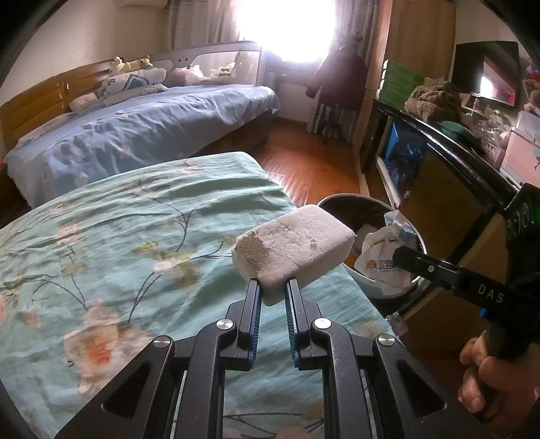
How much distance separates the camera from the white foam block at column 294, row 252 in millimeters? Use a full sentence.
The camera is separated from the white foam block at column 294, row 252 by 129 millimetres.
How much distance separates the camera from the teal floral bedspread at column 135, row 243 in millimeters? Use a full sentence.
The camera is separated from the teal floral bedspread at column 135, row 243 by 200 millimetres.
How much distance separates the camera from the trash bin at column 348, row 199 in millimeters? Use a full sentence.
The camera is separated from the trash bin at column 348, row 199 by 358 millimetres.
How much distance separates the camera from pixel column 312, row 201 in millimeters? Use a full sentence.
The camera is separated from pixel column 312, row 201 by 1168 millimetres.
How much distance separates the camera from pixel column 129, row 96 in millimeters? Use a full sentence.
The camera is separated from pixel column 129, row 96 by 1059 millimetres.
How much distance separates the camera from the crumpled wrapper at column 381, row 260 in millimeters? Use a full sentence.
The camera is separated from the crumpled wrapper at column 381, row 260 by 160 millimetres.
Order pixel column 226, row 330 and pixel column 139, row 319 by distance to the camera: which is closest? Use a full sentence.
Between pixel column 226, row 330 and pixel column 139, row 319, the one closer to the camera is pixel column 226, row 330.
